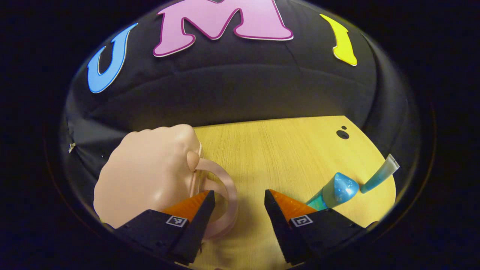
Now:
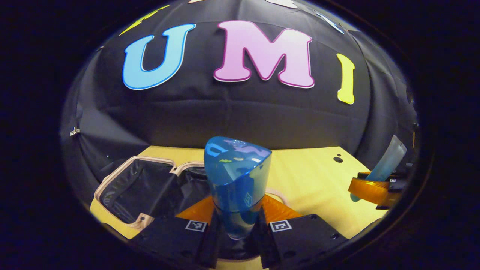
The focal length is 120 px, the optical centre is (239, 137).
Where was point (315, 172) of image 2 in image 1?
[311, 151]
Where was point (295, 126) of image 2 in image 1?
[276, 90]
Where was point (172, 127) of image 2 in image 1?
[138, 118]
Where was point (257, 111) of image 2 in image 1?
[217, 78]
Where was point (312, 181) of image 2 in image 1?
[307, 165]
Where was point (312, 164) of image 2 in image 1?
[308, 140]
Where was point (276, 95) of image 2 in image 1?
[237, 53]
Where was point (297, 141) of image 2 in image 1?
[285, 110]
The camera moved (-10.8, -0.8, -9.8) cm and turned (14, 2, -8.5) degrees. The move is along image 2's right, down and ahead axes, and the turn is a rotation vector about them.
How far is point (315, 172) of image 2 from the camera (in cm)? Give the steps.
In image 1: (311, 151)
Lens distortion: too large to triangulate
Estimated depth ≈ 37.0 cm
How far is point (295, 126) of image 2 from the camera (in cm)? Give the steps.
In image 1: (276, 90)
Lens distortion: too large to triangulate
Estimated depth ≈ 42.7 cm
